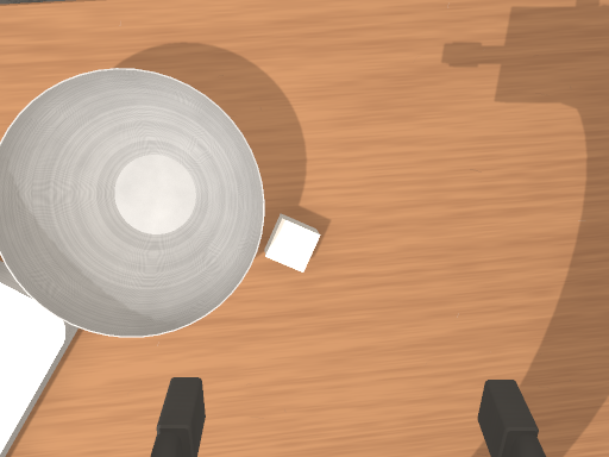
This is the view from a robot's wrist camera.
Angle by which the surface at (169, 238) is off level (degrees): 43
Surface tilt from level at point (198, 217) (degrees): 44
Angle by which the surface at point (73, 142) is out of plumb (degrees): 35
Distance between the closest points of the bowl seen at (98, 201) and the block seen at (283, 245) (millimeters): 39
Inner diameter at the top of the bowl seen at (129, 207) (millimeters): 215
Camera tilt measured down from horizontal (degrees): 80
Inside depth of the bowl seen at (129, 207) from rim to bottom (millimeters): 117
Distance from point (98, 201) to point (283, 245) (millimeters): 187
